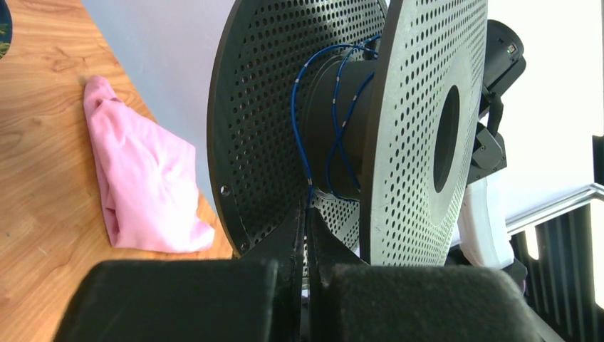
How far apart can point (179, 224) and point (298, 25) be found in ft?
1.227

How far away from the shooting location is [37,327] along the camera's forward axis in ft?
0.764

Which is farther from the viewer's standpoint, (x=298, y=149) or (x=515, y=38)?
(x=515, y=38)

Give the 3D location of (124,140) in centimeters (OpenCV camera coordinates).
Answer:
(-24.0, -4.4, 40.0)

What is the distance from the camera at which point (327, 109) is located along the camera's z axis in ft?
0.504

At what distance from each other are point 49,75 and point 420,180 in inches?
17.12

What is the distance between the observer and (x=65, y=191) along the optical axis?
0.310 meters

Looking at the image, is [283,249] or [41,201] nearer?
[283,249]

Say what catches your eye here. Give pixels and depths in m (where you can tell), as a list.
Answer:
- blue cable (295, 128)
- pink folded cloth (143, 178): 0.398 m
- perforated dark grey spool (402, 142): 0.101 m

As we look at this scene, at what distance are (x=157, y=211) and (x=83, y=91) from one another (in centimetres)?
19.0

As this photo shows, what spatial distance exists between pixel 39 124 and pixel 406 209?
1.237 ft

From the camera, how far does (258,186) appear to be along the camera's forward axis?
14.1cm

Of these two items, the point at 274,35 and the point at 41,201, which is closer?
the point at 274,35

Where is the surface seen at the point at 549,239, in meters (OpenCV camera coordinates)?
(2.259, 0.605, 2.835)

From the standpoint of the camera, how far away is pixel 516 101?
0.720 meters

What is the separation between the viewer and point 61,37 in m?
0.408

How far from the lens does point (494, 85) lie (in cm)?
33.1

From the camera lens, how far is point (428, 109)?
4.57 inches
